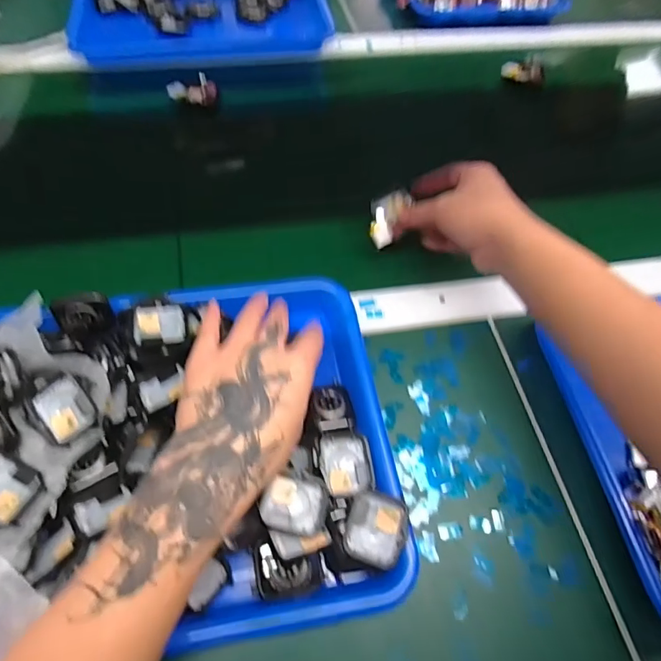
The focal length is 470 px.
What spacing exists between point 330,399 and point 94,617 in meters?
0.20

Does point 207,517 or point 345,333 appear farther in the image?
point 345,333

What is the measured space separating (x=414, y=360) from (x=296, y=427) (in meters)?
0.15

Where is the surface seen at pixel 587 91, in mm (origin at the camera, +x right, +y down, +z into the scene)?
(645, -606, 1239)

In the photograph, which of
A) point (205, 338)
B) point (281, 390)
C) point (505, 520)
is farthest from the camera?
point (505, 520)

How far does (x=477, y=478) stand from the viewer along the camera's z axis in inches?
14.55

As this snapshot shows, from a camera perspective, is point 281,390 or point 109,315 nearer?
point 281,390

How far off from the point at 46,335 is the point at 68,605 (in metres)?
0.22

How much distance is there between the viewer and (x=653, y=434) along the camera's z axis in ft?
0.96

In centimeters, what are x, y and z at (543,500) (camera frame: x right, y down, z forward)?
(15.8, 12.7, 36.6)

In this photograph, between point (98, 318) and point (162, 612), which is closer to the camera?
point (162, 612)

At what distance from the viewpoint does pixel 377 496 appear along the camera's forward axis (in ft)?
1.07

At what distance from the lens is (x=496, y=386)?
0.41 m

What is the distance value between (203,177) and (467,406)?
2.749 ft

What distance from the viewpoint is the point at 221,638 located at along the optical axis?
0.950 ft

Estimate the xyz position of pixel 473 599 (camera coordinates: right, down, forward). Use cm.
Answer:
(9.6, 18.2, 33.0)

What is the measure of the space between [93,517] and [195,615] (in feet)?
0.29

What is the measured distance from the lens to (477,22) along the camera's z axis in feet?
2.32

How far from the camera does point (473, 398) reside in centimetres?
40.1

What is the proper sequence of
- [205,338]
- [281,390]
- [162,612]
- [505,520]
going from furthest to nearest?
[505,520]
[205,338]
[281,390]
[162,612]

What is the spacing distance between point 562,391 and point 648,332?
0.344 ft

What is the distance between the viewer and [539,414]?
0.40m

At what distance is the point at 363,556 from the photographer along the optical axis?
1.026 feet
